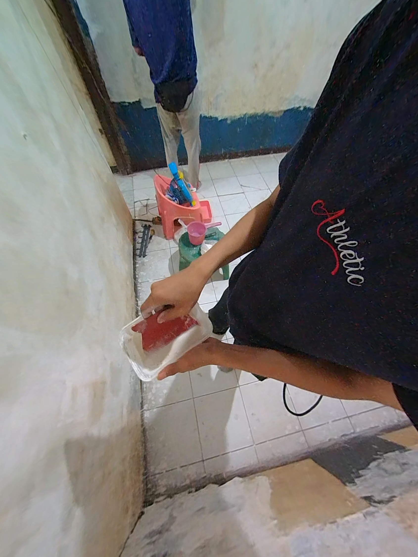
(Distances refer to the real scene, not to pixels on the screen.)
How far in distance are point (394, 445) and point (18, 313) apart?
1.634 m

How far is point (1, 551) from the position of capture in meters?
0.336

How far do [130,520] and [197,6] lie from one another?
8.558ft

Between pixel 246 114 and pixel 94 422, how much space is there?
268.1cm

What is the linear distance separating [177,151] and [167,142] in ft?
0.522

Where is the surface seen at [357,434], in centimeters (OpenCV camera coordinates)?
(85.1, 89.5, 108.4)

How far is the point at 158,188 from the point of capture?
5.256 feet

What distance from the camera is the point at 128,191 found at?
88.62 inches

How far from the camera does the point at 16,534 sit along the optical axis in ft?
1.199

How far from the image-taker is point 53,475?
0.468 metres

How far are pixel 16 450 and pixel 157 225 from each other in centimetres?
181.4

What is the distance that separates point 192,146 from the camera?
1751 millimetres

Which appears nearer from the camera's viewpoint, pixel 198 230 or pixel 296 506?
pixel 296 506

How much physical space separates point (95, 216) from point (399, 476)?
1.730m

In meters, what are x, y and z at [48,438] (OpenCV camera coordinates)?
(-0.405, 0.403, 0.476)

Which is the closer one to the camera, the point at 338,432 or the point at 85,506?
the point at 85,506

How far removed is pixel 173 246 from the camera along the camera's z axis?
5.830 feet

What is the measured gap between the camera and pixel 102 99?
187.0 centimetres

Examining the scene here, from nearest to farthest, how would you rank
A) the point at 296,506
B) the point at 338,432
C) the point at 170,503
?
the point at 296,506, the point at 170,503, the point at 338,432

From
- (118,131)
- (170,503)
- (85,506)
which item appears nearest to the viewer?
(85,506)

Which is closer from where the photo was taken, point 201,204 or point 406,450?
point 406,450

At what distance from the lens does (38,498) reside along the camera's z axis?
1.387ft

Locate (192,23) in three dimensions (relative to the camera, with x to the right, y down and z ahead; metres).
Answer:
(-0.102, -1.558, 1.155)
